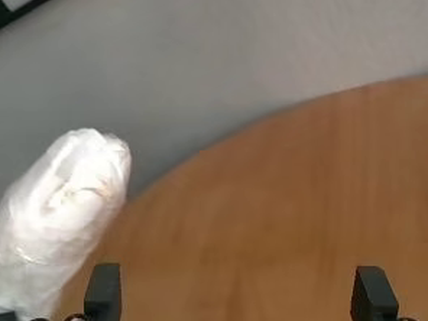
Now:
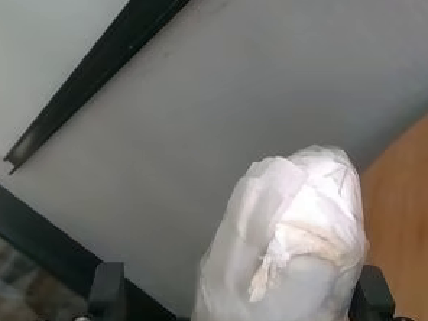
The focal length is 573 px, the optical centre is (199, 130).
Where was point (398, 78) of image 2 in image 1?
[185, 121]
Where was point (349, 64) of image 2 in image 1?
[148, 102]
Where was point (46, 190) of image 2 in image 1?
out of view
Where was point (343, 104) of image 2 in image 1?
[139, 136]
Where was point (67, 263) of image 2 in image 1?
out of view
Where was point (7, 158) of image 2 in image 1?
out of view
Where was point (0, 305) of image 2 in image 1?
out of view
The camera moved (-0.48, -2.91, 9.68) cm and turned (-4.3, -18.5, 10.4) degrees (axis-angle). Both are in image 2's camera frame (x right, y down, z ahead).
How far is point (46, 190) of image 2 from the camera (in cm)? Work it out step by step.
Same point in image 1: out of view, so can't triangulate
Depth ~ 193.8 cm
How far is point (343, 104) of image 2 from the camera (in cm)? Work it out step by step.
Same point in image 1: (139, 136)
Lens distortion: small
Without the rotation = (139, 136) rotated by (4.3, 18.5, -10.4) degrees = (323, 86)
Shift in x = 323 - 343 = -20 px
Pixels from centre = 323 - 199 = 124 px
Depth = (focal length * move right - pixels from centre * move ahead) / shift = (573 * (-0.48) - 124 * 9.68) / (-20) = (-275.04 - 1200.32) / (-20) = -1475.36 / (-20) = 73.8 cm
